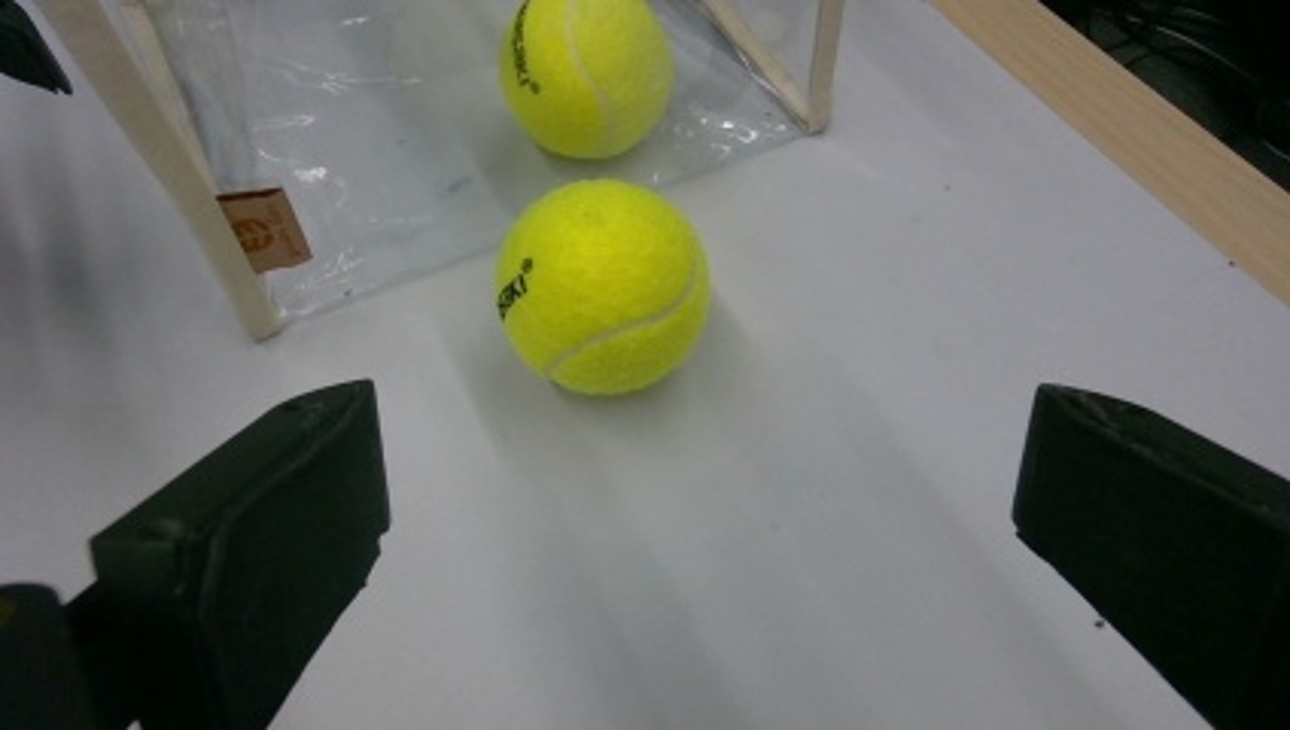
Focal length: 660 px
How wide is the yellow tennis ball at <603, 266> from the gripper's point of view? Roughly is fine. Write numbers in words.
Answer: Six centimetres
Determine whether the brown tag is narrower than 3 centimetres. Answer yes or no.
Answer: Yes
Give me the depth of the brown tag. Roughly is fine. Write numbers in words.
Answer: Nineteen centimetres
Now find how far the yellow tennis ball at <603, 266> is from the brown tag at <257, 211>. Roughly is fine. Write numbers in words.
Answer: Eleven centimetres
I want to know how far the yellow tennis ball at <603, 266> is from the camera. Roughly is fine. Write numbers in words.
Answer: Eighteen centimetres
